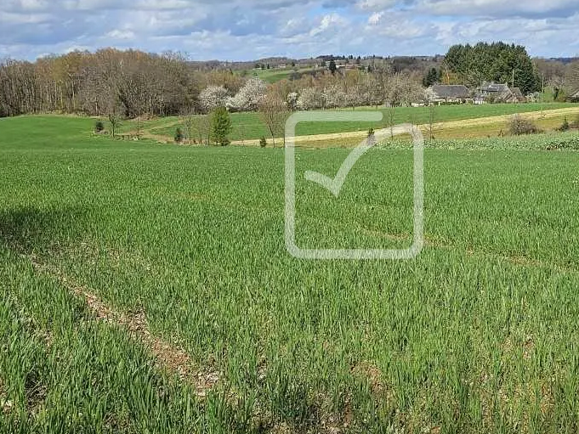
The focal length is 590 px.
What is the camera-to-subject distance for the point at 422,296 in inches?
296

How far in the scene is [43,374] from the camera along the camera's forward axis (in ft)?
17.8

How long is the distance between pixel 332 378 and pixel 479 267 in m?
4.64

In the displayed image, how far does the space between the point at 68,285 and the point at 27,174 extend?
2039cm

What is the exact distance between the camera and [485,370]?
5.40m

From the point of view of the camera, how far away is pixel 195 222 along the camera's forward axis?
13.8 meters

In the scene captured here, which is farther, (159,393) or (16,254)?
(16,254)

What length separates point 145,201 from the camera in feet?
58.2

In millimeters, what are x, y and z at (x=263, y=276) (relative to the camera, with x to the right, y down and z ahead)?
(-345, 849, 8613)

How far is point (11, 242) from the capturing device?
38.6ft

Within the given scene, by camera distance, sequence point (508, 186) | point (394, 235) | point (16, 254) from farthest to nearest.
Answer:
point (508, 186)
point (394, 235)
point (16, 254)

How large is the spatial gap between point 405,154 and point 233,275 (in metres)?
32.4

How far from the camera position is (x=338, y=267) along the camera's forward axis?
9206 millimetres

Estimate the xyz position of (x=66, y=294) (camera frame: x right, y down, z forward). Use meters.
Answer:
(-2.76, 0.96, 7.80)

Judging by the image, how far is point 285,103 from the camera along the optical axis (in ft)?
258

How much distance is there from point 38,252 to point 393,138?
181ft

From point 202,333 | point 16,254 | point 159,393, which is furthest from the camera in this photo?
point 16,254

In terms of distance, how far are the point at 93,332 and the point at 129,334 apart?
1.18 ft

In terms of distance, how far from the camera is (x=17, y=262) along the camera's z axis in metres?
9.80

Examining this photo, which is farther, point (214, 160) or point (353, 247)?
point (214, 160)

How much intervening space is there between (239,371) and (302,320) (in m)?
1.68

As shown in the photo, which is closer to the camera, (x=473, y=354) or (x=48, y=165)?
(x=473, y=354)

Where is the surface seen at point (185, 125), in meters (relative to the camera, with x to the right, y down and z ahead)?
(-13.65, -12.35, 79.81)
